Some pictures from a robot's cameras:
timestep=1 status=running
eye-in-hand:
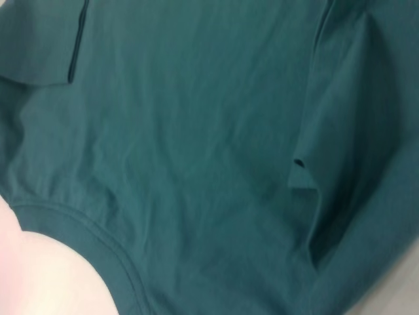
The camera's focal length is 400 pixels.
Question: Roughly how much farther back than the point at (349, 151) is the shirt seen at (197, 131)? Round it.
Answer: 7 cm.

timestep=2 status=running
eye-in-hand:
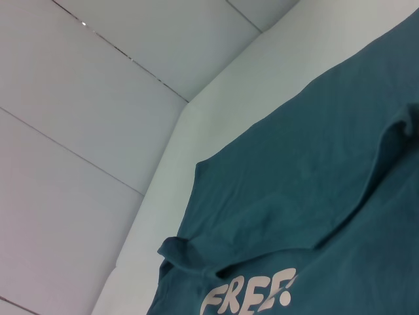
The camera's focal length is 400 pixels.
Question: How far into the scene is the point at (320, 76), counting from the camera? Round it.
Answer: 63 cm.

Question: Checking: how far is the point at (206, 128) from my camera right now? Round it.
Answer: 99 cm.

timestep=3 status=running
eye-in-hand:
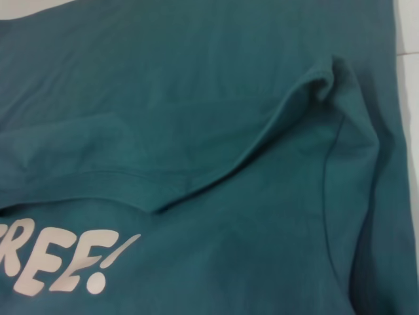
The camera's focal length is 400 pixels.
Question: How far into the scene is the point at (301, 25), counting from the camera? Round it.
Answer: 35 cm.

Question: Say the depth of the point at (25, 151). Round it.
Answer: 39 cm.

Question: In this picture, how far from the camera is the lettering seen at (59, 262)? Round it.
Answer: 28 cm.

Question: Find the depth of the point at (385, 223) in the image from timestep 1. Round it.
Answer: 19 cm.

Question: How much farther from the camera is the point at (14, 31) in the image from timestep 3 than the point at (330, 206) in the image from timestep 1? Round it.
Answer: 35 cm.

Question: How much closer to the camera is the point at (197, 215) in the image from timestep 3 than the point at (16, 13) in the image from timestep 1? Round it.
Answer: 16 cm.

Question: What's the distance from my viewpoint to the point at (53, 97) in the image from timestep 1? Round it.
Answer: 37 cm.

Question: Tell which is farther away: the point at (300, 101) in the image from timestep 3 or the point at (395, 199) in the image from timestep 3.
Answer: The point at (300, 101) in the image from timestep 3.

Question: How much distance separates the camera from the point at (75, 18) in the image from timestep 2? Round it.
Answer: 118 cm.

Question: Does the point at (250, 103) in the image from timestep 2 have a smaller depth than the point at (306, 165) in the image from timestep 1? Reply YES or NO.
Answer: NO.

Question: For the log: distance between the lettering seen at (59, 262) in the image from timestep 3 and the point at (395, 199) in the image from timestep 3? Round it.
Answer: 22 cm.

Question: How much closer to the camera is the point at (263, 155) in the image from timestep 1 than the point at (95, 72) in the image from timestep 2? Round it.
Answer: 94 cm.

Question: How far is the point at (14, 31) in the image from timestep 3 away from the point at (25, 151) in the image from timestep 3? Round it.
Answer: 26 cm.

